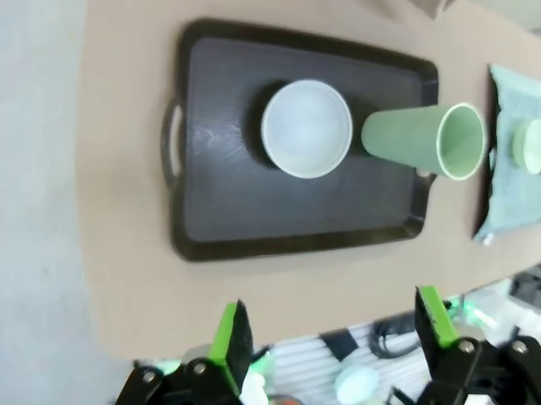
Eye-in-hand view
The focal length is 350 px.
What's the camera's distance to the tray at 237,207?

46 cm

To grasp the white bowl at 307,127, what opening width is needed?

12 cm

what depth is the white bowl at 307,127 at

47 cm

